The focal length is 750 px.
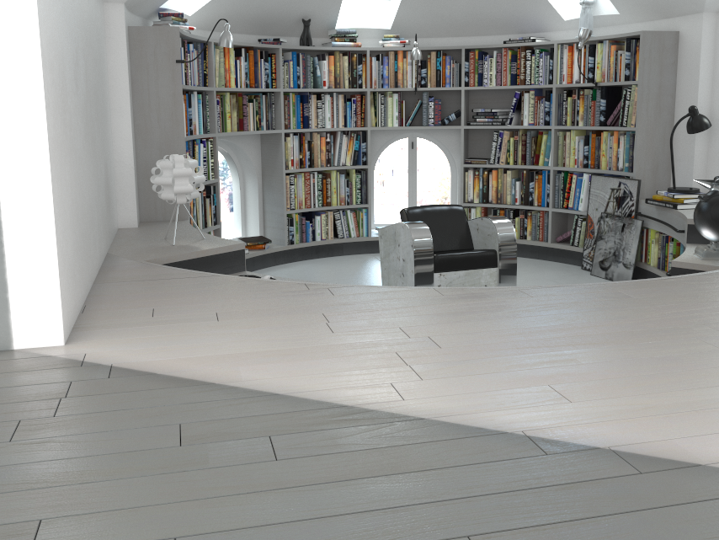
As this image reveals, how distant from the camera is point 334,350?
248cm

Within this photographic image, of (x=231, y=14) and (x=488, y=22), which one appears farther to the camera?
(x=488, y=22)

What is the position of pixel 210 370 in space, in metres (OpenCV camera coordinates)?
(-0.46, 0.31, 2.30)

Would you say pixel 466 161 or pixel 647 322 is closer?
pixel 647 322

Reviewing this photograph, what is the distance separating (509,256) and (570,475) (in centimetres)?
391

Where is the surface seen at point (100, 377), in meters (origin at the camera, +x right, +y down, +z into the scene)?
(-0.78, 0.32, 2.25)

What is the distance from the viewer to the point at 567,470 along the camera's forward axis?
166 cm

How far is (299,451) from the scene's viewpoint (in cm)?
176

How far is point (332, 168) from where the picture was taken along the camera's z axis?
7.32 meters

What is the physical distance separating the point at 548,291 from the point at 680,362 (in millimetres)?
930

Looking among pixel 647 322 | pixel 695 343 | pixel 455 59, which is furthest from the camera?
pixel 455 59

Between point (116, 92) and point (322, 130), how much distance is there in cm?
266

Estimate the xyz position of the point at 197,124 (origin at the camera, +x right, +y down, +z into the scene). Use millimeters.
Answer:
(-1310, -1177, 5960)

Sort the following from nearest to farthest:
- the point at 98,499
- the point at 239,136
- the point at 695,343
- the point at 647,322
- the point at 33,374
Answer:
the point at 98,499
the point at 33,374
the point at 695,343
the point at 647,322
the point at 239,136

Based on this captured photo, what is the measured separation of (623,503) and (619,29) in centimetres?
600

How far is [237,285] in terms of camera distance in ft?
11.1

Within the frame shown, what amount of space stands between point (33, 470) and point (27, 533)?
270 mm

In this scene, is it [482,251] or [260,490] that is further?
[482,251]

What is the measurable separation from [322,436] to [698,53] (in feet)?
17.4

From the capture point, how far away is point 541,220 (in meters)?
7.20

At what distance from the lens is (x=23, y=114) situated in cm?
237

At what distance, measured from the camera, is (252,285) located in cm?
339

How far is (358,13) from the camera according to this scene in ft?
24.0
